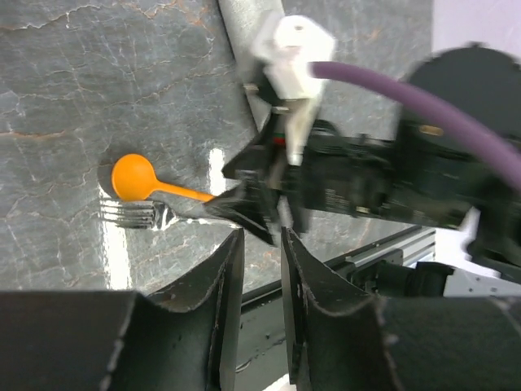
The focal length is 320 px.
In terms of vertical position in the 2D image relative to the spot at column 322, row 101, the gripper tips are further down.
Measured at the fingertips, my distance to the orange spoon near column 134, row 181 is 16.3 cm.
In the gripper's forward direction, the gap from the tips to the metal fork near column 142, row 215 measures 9.1 cm.
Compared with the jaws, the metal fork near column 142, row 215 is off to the left.
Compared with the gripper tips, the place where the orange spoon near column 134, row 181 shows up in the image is higher.
